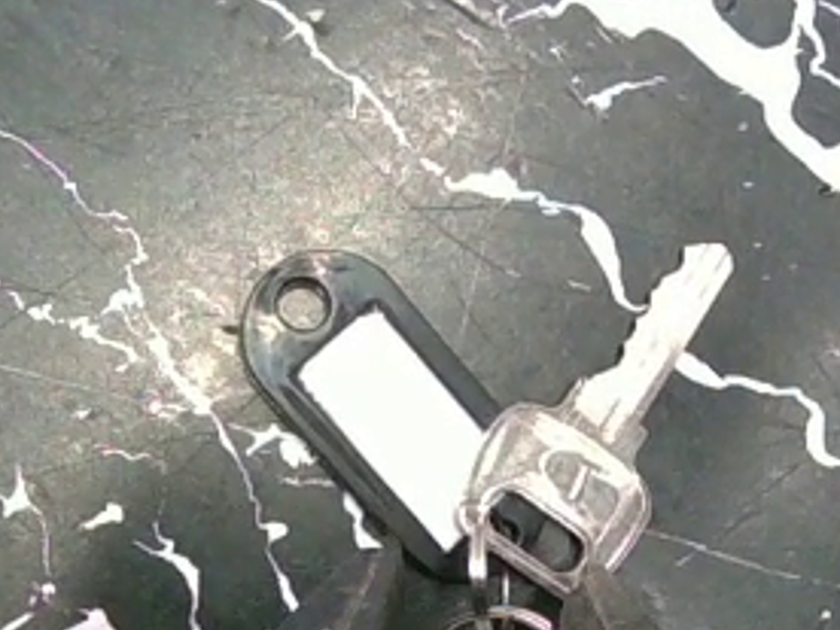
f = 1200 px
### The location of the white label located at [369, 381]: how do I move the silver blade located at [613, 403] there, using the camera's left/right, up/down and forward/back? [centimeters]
left: 3.2, up: 0.2 and back: 0.8

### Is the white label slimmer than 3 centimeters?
Yes.

